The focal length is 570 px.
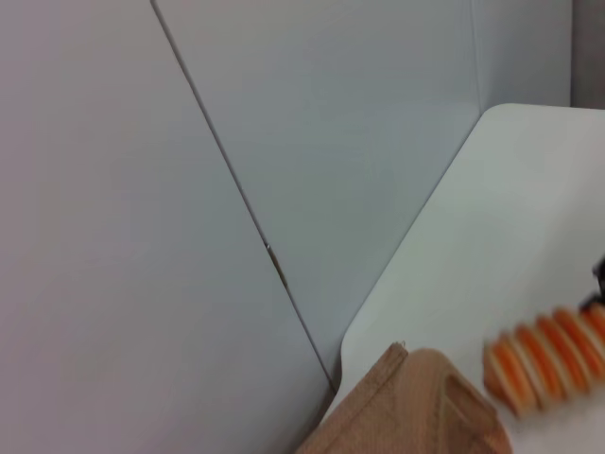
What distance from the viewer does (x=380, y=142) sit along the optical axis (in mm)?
530

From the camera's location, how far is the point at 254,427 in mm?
452

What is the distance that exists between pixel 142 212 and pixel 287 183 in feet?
0.435

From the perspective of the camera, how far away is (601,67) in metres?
1.004

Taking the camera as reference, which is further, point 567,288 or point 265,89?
point 567,288

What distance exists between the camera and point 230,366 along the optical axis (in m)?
0.413

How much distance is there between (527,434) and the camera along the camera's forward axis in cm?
42.9

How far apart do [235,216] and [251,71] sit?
95mm

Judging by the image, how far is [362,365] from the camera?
1.679ft

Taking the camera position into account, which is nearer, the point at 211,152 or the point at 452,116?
the point at 211,152

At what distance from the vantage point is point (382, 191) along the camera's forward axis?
1.810 feet

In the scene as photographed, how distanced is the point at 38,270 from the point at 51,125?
0.070 meters

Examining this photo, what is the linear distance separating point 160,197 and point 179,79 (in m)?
0.068

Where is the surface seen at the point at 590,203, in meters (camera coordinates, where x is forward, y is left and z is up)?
(0.564, -0.285, 0.026)

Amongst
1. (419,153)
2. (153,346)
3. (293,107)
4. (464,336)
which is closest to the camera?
(153,346)

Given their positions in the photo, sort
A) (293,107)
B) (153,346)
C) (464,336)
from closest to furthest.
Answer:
(153,346) → (293,107) → (464,336)

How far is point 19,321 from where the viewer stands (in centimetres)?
28.1

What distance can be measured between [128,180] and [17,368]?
109 mm

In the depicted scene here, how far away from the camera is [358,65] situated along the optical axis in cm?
47.6

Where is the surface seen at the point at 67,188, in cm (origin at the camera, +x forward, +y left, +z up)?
(28.8, 11.3, 2.1)

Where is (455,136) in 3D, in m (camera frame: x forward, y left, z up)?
(0.669, -0.184, 0.108)

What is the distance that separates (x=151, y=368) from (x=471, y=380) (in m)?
0.262

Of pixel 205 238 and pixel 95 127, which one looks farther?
pixel 205 238
